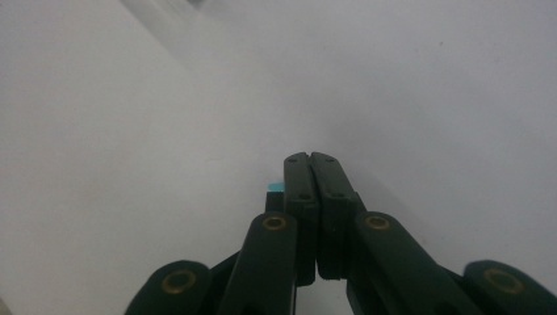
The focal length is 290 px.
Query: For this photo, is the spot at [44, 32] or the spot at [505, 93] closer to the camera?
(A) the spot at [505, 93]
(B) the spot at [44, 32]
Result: A
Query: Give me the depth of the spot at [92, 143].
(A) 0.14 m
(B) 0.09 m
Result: A
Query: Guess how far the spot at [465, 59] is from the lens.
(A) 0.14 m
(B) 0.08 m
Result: A
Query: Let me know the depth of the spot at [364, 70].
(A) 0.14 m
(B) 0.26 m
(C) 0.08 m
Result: A
